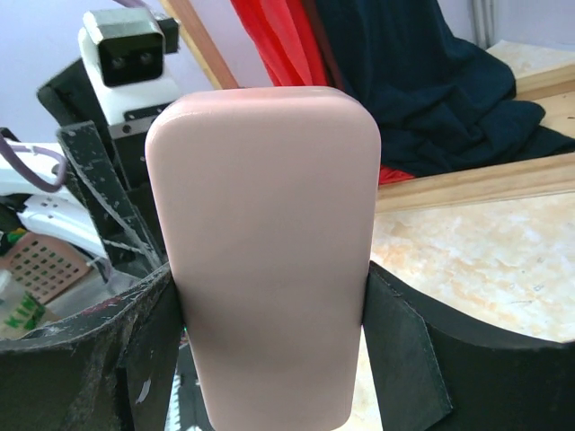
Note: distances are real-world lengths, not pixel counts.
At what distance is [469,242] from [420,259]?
0.216 feet

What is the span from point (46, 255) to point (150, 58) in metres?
0.75

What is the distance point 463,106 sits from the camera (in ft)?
1.67

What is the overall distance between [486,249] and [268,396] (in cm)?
39.4

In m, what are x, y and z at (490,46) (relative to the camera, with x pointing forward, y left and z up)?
(0.783, -0.458, 0.388)

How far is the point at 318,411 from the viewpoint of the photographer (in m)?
0.15

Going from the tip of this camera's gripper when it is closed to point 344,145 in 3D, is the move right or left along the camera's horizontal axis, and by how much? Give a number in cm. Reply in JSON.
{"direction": "right", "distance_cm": 2.0}

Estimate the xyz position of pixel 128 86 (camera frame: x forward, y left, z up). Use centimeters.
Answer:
(23.6, 10.7, 8.9)

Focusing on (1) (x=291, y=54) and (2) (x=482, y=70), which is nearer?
(1) (x=291, y=54)

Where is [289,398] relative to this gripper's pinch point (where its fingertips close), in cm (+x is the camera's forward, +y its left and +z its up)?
(0.2, -0.5, -5.7)

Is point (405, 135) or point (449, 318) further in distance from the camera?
point (405, 135)

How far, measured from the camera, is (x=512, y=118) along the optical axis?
1.629ft

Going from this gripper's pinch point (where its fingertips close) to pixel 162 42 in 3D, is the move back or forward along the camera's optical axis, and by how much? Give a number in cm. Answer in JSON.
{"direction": "forward", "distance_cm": 7.5}

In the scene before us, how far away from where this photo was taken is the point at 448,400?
0.237 feet

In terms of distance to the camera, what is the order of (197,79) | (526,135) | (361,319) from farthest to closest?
(197,79), (526,135), (361,319)

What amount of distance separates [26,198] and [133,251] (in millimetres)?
383

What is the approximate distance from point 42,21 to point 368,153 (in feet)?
3.00

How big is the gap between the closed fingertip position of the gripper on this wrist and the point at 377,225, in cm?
43.1

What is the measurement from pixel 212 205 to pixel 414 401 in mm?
78

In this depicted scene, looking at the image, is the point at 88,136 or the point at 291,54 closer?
the point at 88,136

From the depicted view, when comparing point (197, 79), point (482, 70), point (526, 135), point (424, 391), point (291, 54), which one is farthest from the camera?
point (197, 79)

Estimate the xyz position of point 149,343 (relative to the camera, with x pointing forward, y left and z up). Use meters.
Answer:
(0.098, 0.039, -0.035)

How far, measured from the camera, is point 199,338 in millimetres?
134

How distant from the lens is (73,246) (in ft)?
2.65

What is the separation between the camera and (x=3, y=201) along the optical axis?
48.7 centimetres

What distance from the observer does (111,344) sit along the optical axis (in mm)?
77

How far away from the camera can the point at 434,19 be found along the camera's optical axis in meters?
0.51
